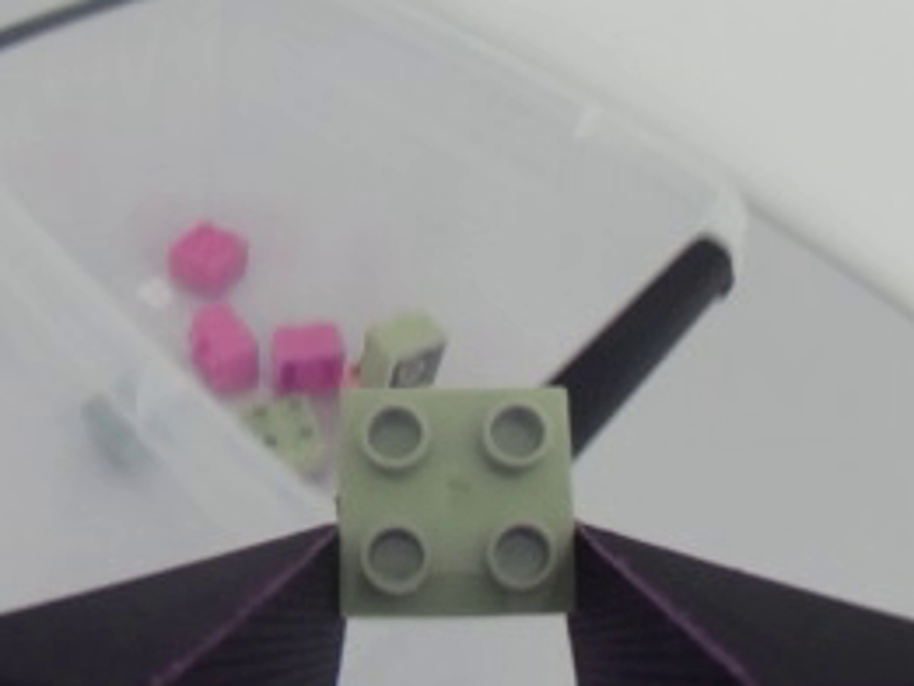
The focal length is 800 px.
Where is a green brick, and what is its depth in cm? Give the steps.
Position in the image: (457, 519)
Edge pixels: (341, 502), (569, 502)
Size in pixels = 569 − 341 = 228 px
Real size ≈ 2.9 cm
Depth = focal length × real size ÷ size in pixels = 800 × 2.9 ÷ 228 = 10.2 cm
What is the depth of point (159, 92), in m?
0.357
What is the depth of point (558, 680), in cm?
30.6
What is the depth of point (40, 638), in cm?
5.0
